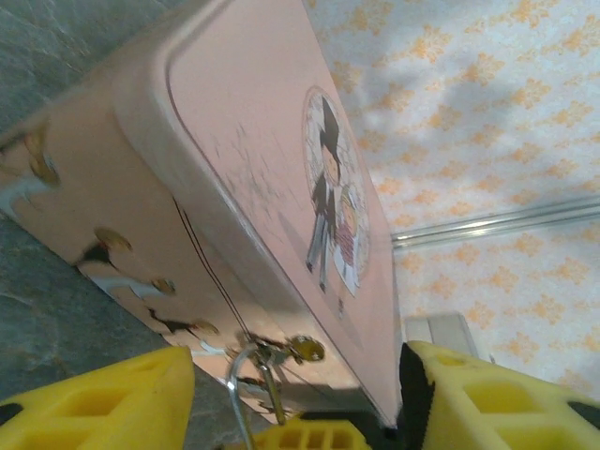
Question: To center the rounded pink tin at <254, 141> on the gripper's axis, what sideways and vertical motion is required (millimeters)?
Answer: left 16; up 44

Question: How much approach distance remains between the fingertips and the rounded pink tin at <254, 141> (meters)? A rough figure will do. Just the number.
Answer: 0.05

